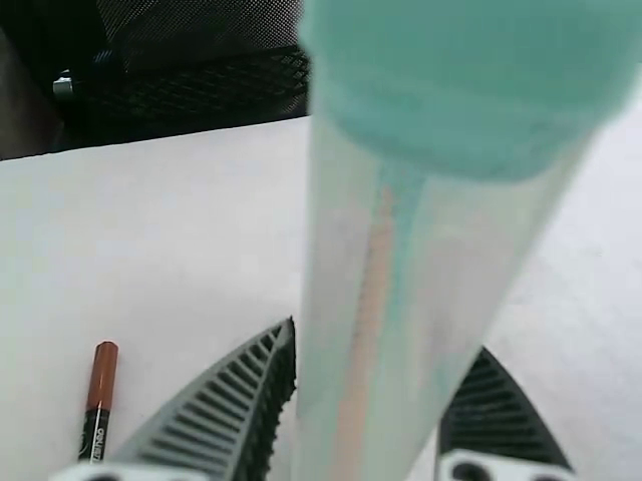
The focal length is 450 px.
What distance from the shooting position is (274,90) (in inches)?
27.52

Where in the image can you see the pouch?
(401,251)

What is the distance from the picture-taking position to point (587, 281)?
283 mm

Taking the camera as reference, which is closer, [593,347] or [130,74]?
[593,347]

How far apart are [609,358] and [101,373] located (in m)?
0.27

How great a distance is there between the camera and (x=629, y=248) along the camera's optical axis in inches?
11.98

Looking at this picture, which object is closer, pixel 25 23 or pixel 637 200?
pixel 637 200

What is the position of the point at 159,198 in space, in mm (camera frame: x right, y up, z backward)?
(-121, 32, -341)

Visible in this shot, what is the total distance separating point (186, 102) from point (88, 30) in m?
0.16

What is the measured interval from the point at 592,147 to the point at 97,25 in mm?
639

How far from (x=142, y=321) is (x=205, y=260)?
0.06m

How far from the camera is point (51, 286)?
0.924 ft

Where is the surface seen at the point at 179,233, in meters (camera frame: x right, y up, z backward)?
(-0.098, 0.005, -0.313)

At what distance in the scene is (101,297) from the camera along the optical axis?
0.28 meters

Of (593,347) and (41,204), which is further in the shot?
(41,204)

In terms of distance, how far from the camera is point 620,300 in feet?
0.89

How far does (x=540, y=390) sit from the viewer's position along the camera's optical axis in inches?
9.06

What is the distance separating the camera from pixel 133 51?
0.65 meters

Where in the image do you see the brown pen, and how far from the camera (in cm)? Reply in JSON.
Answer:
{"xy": [98, 396], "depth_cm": 21.9}
